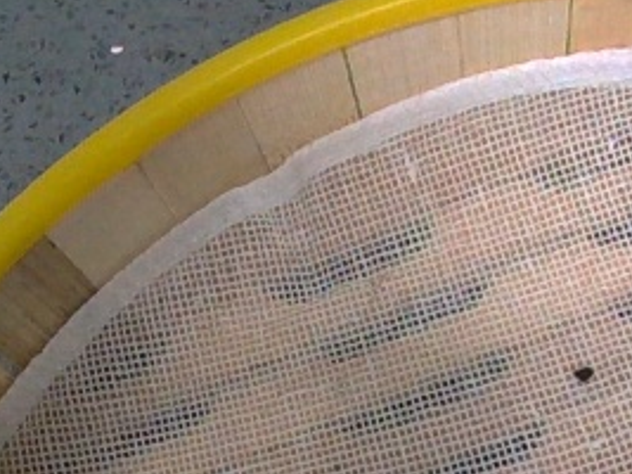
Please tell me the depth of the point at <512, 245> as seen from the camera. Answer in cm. 15.6cm
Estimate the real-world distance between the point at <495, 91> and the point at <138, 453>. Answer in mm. 81mm
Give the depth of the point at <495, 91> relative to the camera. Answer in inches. 6.0in
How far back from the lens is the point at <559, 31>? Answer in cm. 14.6cm
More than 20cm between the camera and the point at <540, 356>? no
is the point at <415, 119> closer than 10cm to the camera no
